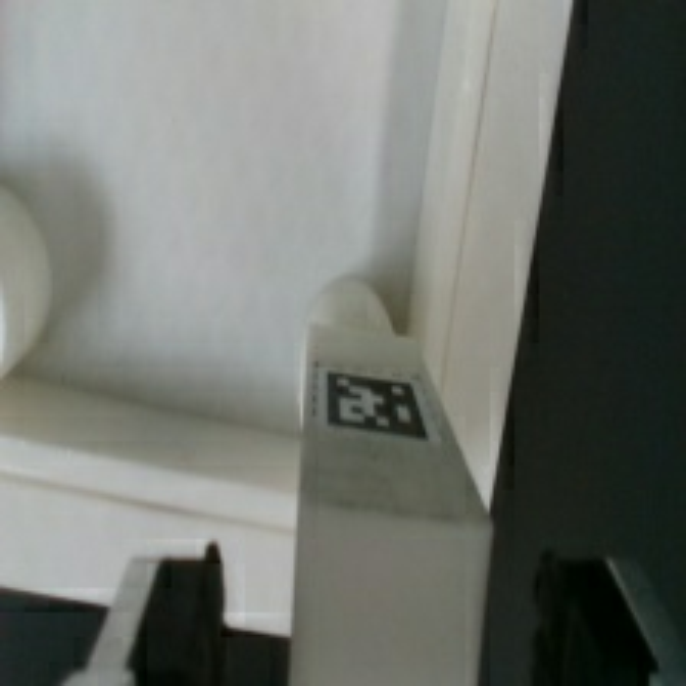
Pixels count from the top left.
Query: I want the depth gap: how far behind the point at [414, 479] is the point at [500, 105]? Use a full sentence.
Result: Depth-wise, the point at [500, 105] exceeds the point at [414, 479] by 48 mm.
Query: depth from camera for the leg located at [387, 506]
Use a full sentence.
Result: From the lens, the leg located at [387, 506] is about 79 mm away.
Query: Checking: how far is the point at [494, 108] from the leg located at [387, 506]? Use a full sentence.
Result: Taking depth into account, the point at [494, 108] and the leg located at [387, 506] are 82 mm apart.
Query: What depth would a depth sensor at the camera report for the point at [369, 418]? Use a full sentence.
Result: Judging by eye, the point at [369, 418] is 101 mm from the camera.
